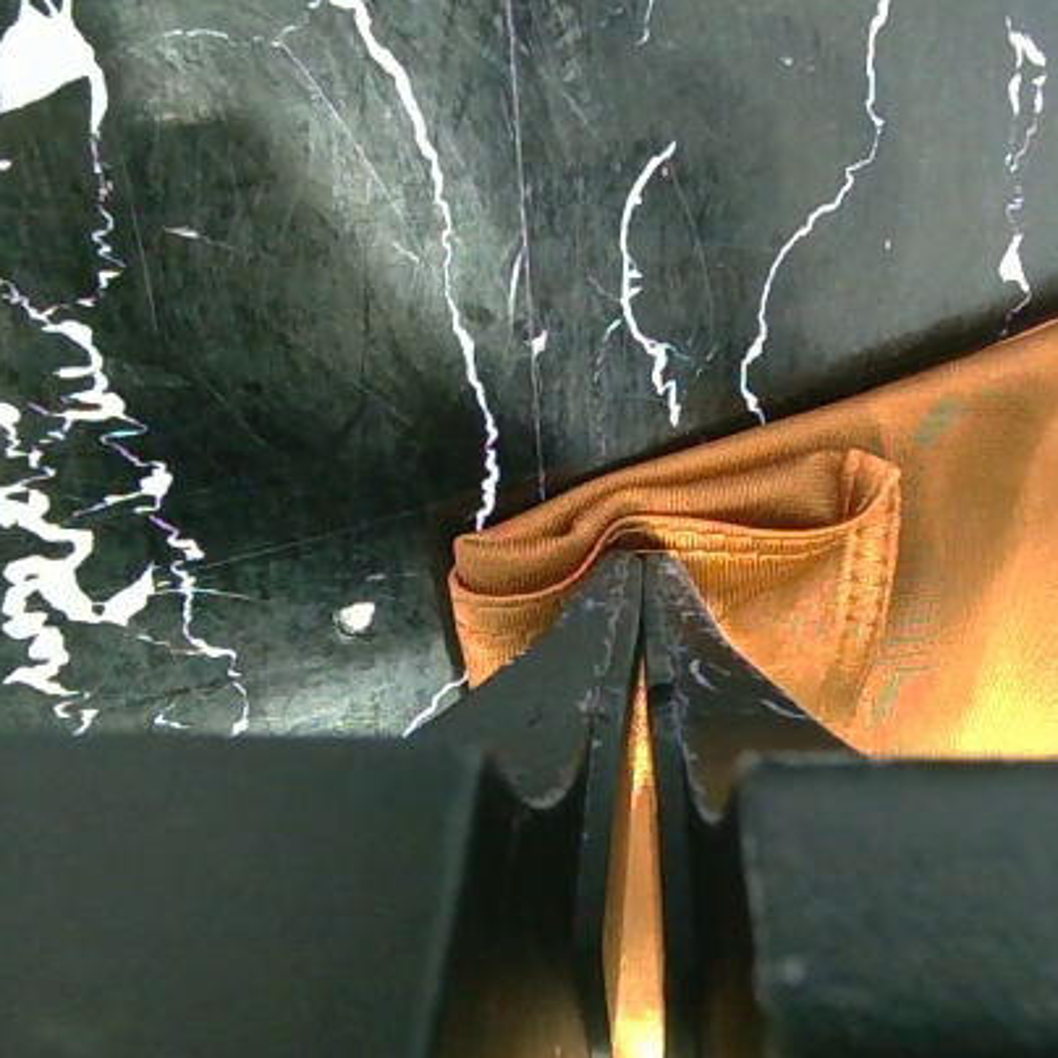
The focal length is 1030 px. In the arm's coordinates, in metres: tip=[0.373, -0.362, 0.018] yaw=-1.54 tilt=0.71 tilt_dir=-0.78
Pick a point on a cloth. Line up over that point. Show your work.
Cloth: pixel (980, 559)
Where the gripper would land: (612, 555)
Gap right in the image ≈ 0.072 m
Gap up in the image ≈ -0.015 m
Image right, in the arm's axes = (cos(yaw), sin(yaw)) = (cos(-1.54), sin(-1.54)) = (0.031, -1.000)
Image up, in the arm's axes = (-sin(yaw), cos(yaw)) = (1.000, 0.031)
Move = gap right × image right + gap up × image up = 0.072 × (0.031, -1.000) + (-0.015) × (1.000, 0.031) = (-0.013, -0.072) m
Goal = tip + move = (0.373, -0.362) + (-0.013, -0.072) = (0.360, -0.434) m
Distance to move = √((-0.013)² + (-0.072)²) = 0.073 m
Lined up to begin with (within 0.02 m)? 0.073 ≥ 0.02, so no
